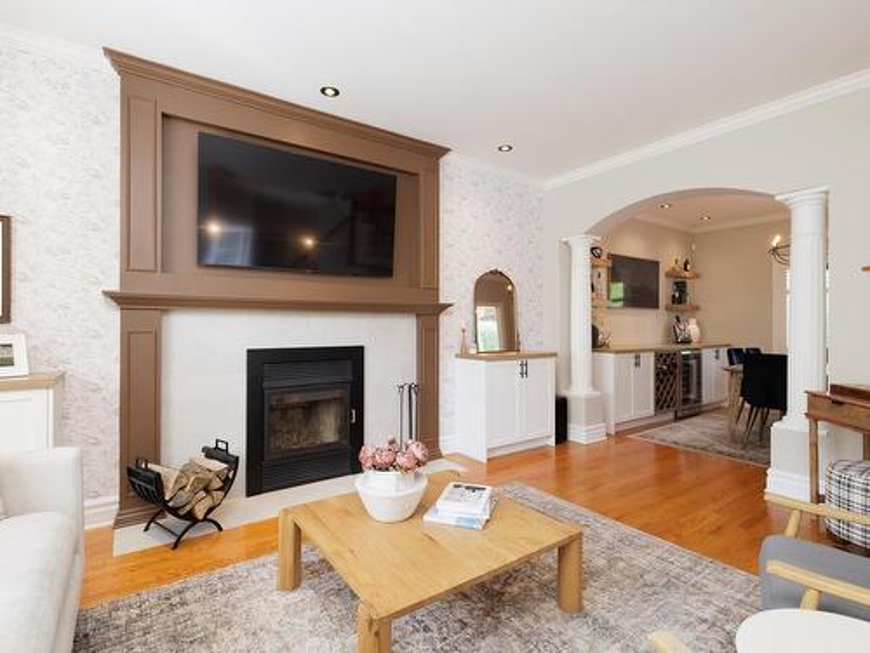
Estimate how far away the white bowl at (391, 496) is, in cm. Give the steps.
Endpoints: (355, 488), (426, 488)
True size ≈ 28.2 cm
Size in the image = 426 - 355 = 71 px
Focal length ≈ 460 px
Depth = focal length × true size / size in the image = 460 × 28.2 / 71 = 182.7 cm
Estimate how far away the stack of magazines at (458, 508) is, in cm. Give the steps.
Endpoints: (424, 514), (491, 514)
True size ≈ 27.0 cm
Size in the image = 491 - 424 = 67 px
Depth = focal length × true size / size in the image = 460 × 27.0 / 67 = 185.4 cm
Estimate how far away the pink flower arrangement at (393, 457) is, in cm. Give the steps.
Endpoints: (359, 454), (429, 457)
True size ≈ 28.2 cm
Size in the image = √((429 - 359)² + (457 - 454)²) = 70 px
Depth = focal length × true size / size in the image = 460 × 28.2 / 70 = 185.3 cm
